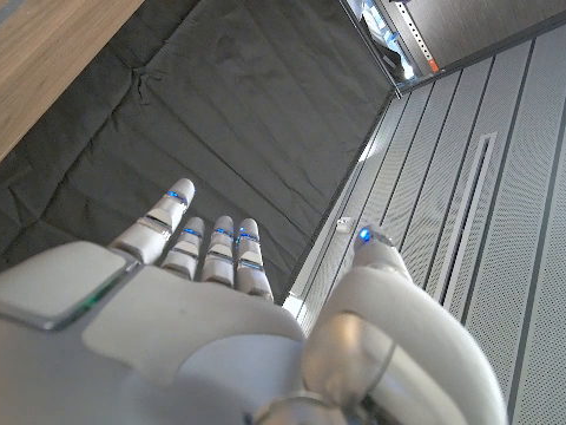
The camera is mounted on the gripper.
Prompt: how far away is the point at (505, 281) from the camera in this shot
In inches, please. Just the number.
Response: 47.2

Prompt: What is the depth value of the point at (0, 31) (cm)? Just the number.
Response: 28.5

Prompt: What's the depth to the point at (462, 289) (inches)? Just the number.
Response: 51.3

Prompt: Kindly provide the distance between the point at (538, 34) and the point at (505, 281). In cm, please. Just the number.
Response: 156.1

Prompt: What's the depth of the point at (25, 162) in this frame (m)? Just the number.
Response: 0.529

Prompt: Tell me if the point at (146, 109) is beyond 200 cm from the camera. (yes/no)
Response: No

